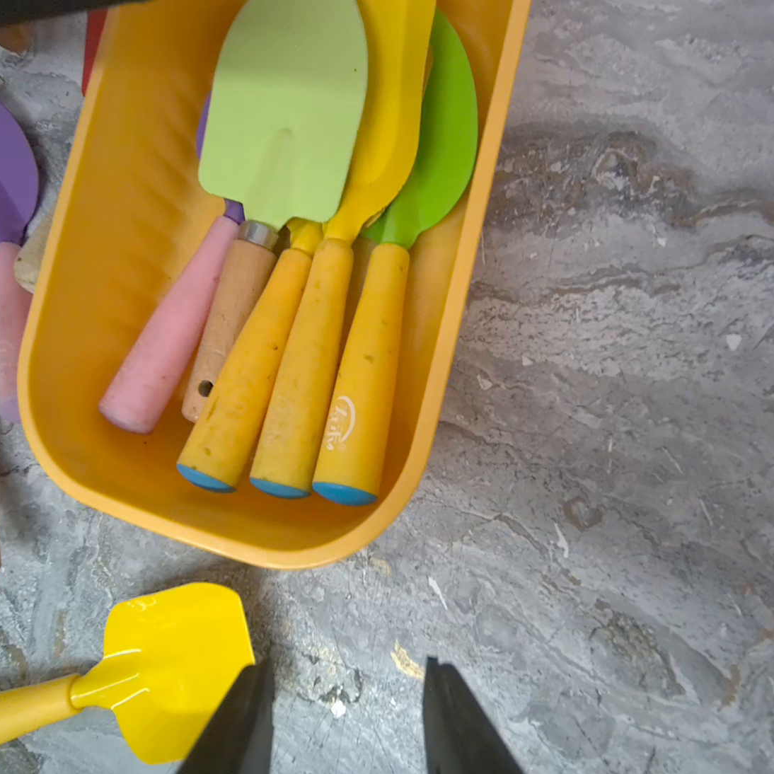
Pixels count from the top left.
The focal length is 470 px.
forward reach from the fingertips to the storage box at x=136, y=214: 17 centimetres
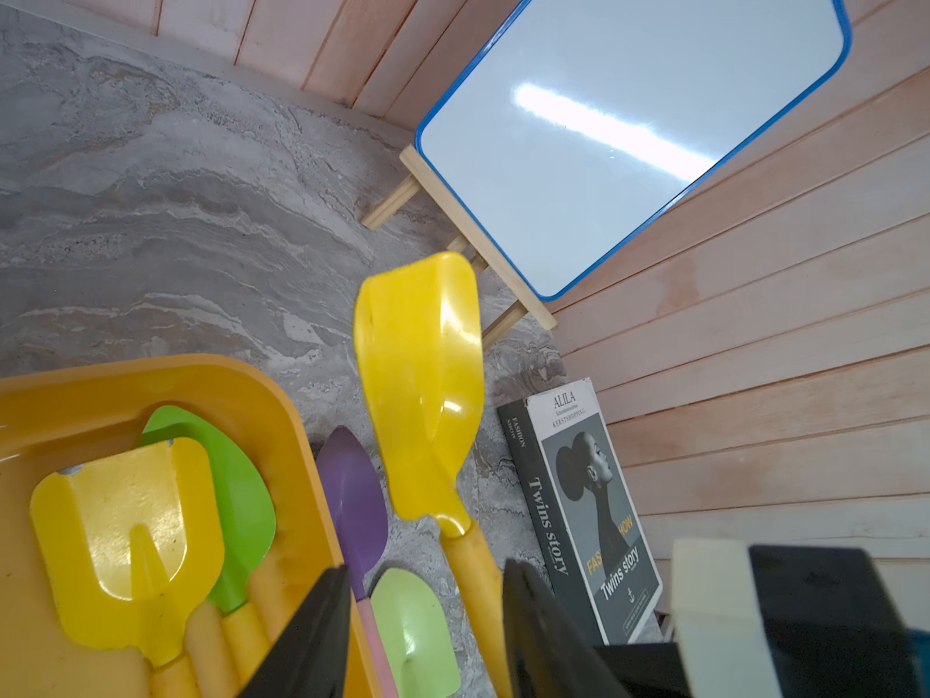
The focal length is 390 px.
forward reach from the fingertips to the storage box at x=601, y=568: 22 centimetres
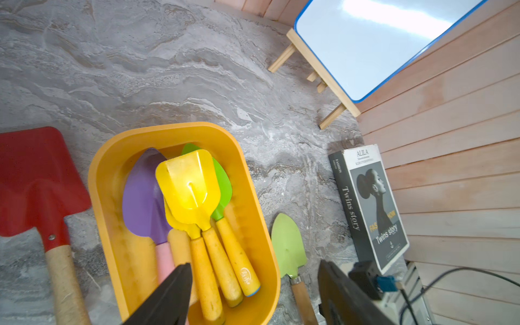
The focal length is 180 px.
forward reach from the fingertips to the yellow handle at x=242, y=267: 10 centimetres
